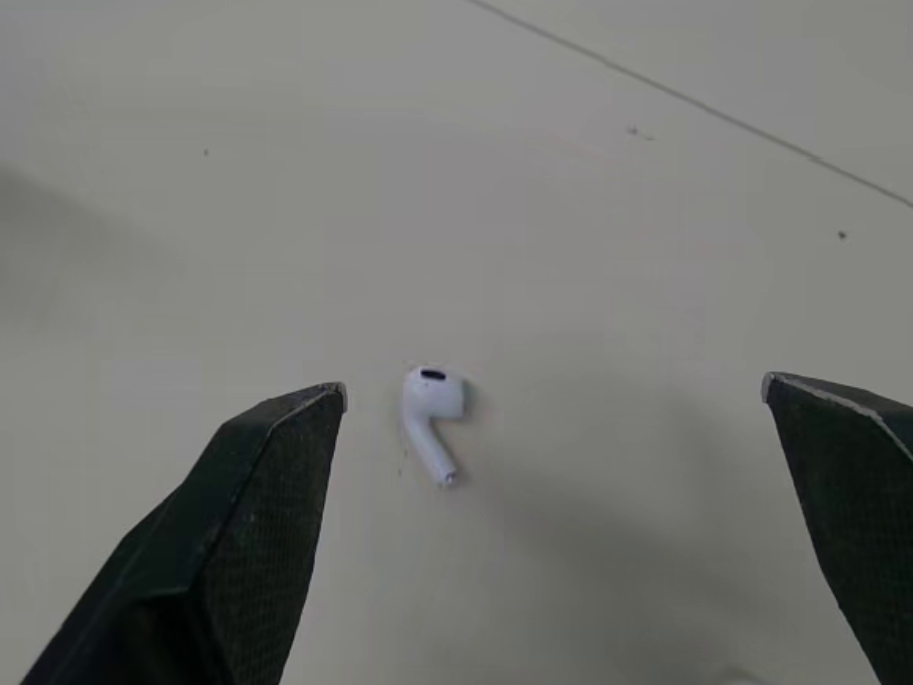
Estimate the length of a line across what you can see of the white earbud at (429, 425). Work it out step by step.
Actual span ~ 2.7 cm
Edge pixels: (424, 466), (438, 369)
Span in pixels = sqrt((438 - 424)**2 + (466 - 369)**2) = 98 px
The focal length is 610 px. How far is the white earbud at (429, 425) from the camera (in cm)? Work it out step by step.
Depth = focal length * actual span / span in pixels = 610 * 2.7 / 98 = 16.8 cm
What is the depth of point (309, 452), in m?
0.087
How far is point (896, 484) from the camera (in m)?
0.069
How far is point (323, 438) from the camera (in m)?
0.095
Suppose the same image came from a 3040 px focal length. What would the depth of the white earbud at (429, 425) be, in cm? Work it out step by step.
Depth = focal length * actual span / span in pixels = 3040 * 2.7 / 98 = 83.8 cm
